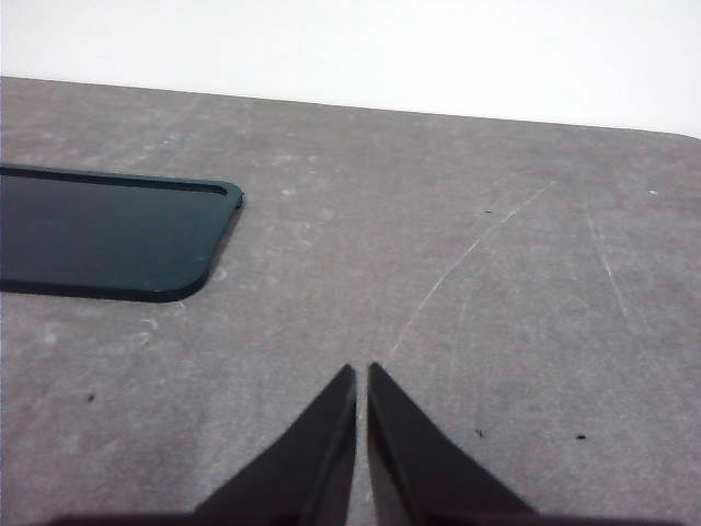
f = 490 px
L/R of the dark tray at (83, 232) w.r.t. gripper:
left
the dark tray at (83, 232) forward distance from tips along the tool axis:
243 mm
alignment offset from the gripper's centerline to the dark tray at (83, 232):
202 mm left; 40 mm down
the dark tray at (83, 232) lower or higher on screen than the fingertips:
higher
